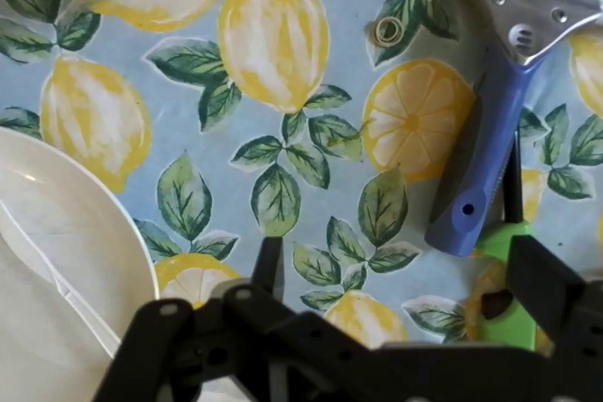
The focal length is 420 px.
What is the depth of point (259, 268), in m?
0.130
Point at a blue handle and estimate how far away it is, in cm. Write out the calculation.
Pixel: (452, 231)
Endpoints: (445, 252), (513, 60)
Size in the image = √((513 - 445)² + (252 - 60)²) = 204 px
Physical size ≈ 11.8 cm
Distance = focal length · physical size / size in the image = 420 · 11.8 / 204 = 24.3 cm
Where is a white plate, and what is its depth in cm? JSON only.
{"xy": [28, 357], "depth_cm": 29.6}
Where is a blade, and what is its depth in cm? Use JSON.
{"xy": [16, 238], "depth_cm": 27.0}
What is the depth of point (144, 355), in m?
0.090
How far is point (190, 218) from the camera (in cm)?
28.4
